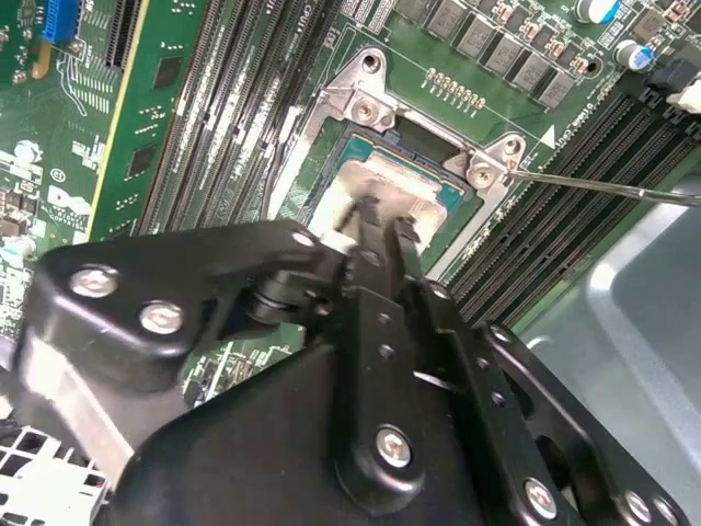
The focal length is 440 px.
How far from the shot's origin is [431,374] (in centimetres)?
9.9

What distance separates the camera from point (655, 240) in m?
0.16

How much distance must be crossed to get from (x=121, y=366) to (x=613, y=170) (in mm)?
162

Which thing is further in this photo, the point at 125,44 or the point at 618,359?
the point at 618,359

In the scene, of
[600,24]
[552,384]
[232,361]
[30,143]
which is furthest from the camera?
[232,361]

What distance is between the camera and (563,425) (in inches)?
3.84

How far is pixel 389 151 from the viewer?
14.7 cm

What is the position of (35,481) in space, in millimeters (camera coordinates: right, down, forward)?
(-163, 115, 224)

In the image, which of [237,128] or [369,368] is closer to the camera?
[369,368]

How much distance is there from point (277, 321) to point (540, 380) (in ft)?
0.22

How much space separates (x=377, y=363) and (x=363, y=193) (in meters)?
0.09

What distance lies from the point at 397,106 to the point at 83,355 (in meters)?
0.11

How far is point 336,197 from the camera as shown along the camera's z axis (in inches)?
6.07

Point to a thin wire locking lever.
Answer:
(613, 189)

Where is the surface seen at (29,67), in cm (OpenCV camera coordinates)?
(-9.2, -5.6, 12.3)

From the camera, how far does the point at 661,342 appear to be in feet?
0.47

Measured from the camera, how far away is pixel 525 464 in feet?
0.23

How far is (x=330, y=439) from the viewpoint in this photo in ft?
0.22
